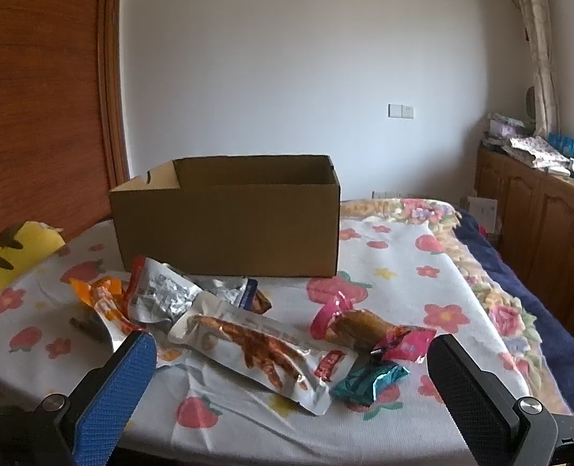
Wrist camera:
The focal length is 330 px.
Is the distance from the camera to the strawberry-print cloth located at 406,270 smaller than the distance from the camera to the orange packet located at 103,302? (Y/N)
N
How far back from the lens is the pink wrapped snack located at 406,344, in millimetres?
254 millimetres
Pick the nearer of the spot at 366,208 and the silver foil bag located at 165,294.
the silver foil bag located at 165,294
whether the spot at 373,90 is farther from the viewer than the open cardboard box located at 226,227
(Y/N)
Y
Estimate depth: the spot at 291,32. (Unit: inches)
72.1 inches
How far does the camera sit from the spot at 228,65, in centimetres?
195.2 centimetres
